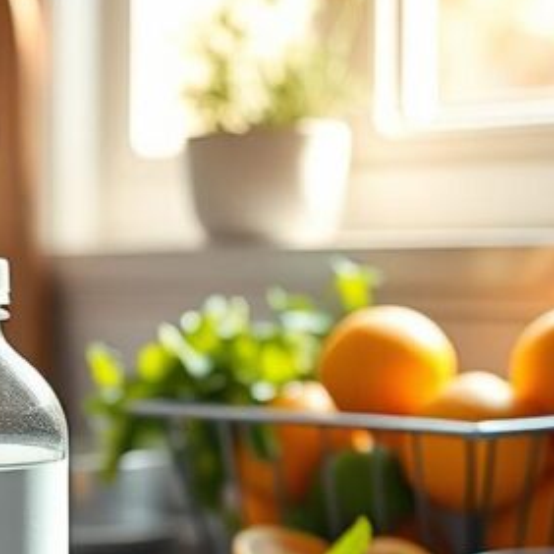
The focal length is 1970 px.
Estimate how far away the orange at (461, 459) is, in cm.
113.0
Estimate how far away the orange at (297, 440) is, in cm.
119.5
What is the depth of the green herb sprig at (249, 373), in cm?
130.0
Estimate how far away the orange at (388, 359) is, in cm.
118.9
